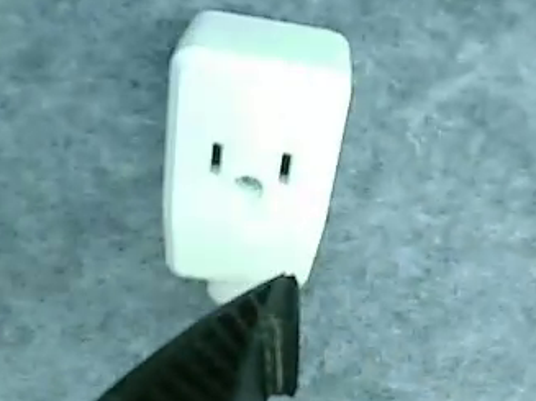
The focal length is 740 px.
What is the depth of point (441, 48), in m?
0.139
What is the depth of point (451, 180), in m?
0.154
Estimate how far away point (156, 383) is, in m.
0.098
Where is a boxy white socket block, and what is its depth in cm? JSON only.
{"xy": [258, 84], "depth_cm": 12.1}
